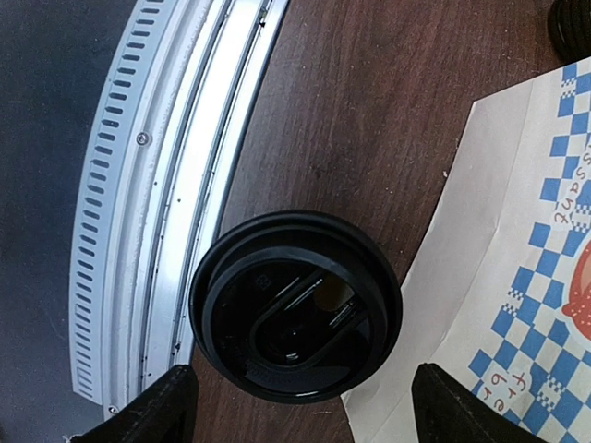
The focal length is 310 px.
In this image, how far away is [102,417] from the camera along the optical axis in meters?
0.251

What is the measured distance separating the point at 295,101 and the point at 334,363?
17.6 cm

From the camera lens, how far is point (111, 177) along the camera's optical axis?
218 mm

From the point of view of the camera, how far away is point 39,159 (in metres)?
0.211

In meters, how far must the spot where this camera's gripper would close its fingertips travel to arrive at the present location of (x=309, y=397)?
0.031

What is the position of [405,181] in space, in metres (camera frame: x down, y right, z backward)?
(-0.029, 0.080, -0.227)

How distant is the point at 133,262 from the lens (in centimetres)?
22.8

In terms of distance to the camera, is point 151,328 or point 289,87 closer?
point 289,87

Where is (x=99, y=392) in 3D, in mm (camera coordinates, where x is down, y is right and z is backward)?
(181, -210, -246)

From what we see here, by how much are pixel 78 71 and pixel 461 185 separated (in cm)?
32.4

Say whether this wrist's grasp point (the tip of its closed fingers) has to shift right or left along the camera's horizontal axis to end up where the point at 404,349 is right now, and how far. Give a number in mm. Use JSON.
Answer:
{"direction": "right", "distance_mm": 71}

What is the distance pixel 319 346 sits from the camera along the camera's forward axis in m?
0.110

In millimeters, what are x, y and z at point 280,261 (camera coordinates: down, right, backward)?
(14, -7, -105)

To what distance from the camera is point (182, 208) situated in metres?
0.225

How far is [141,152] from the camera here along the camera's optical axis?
216mm

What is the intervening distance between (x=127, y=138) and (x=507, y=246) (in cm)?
26.3

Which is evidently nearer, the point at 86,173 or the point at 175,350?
the point at 86,173

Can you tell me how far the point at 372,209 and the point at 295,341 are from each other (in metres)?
0.141

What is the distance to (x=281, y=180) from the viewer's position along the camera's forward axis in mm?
225

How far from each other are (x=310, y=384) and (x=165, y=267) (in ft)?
0.536

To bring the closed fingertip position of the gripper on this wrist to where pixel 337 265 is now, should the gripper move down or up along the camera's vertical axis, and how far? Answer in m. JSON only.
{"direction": "up", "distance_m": 0.039}

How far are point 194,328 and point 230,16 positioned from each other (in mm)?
221

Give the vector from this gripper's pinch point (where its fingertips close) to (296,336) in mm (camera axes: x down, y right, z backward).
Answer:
(-11, -3, -19)

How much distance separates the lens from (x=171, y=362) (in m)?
0.244
